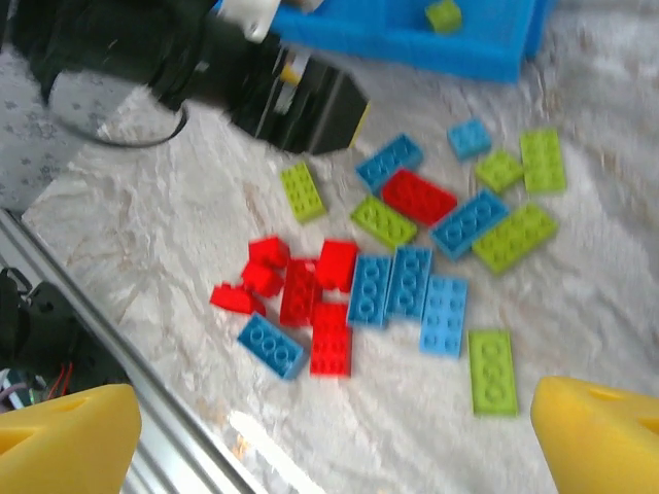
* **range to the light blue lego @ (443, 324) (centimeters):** 32
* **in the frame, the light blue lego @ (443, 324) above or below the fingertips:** above
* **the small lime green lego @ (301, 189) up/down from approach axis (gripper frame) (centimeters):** 5 down
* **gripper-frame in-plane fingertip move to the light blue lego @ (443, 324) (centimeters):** 9 to the right; 12 down
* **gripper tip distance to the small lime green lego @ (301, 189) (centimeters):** 34
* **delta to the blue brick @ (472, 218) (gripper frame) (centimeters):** 12 to the right; 5 down; 26 forward
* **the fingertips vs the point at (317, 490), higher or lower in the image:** higher
